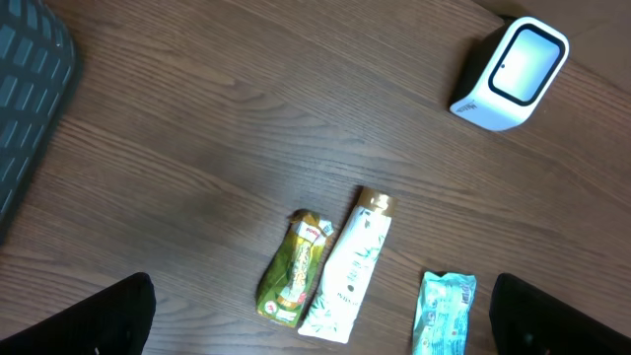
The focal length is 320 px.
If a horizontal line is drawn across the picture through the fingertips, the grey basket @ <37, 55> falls above it.
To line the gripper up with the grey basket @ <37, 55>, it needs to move 25 cm left.
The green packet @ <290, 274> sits 38 cm from the camera.
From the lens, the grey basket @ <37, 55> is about 29 cm away.
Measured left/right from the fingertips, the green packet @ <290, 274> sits 3 cm left.
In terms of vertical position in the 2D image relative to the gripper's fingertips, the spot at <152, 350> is further down.
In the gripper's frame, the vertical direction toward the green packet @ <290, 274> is down.
